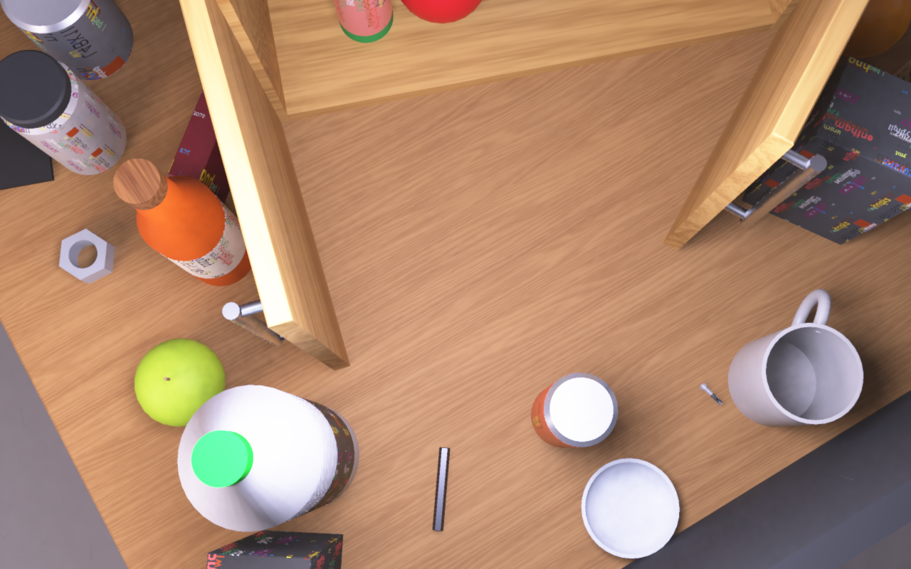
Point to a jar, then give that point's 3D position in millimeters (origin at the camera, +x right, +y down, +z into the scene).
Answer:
(59, 113), at (-299, -129, 748)

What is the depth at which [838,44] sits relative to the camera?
1.871ft

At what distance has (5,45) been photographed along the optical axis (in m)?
0.89

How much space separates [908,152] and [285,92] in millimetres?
503

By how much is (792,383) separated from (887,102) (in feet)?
0.84

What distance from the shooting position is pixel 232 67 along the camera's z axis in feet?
2.03

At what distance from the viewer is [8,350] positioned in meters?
1.70

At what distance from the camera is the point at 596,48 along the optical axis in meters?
0.88

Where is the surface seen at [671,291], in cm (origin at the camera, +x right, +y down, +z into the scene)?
(18.6, 0.6, 85.5)

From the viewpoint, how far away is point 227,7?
0.65m

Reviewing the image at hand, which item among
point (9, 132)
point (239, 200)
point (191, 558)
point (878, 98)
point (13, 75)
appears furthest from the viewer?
point (9, 132)

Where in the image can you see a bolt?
(710, 393)

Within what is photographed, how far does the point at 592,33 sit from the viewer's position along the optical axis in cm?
87.7

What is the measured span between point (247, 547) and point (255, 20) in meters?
0.40

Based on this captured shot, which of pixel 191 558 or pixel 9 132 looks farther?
pixel 9 132

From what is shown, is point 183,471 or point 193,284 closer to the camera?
point 183,471

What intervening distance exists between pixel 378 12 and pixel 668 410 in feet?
1.36

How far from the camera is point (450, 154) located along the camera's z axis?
87.5 cm

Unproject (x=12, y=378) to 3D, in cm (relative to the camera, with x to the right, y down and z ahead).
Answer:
(-75.4, 15.9, 168.8)
